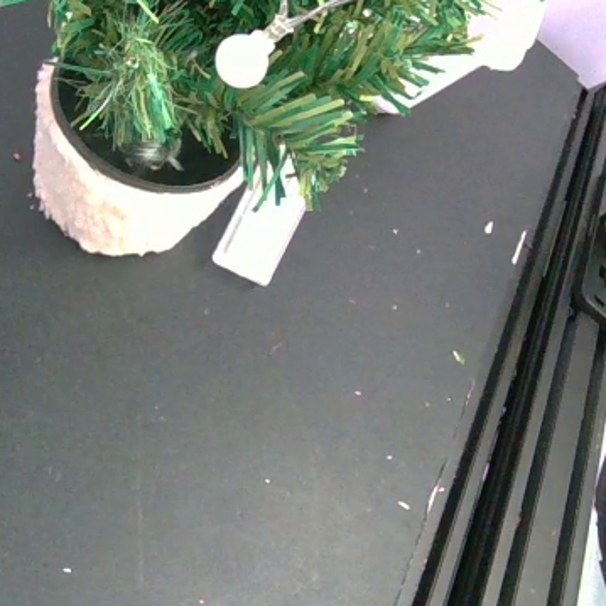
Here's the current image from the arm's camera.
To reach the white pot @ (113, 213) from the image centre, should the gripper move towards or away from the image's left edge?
Towards.
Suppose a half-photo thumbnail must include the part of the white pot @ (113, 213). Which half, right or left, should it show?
Left.
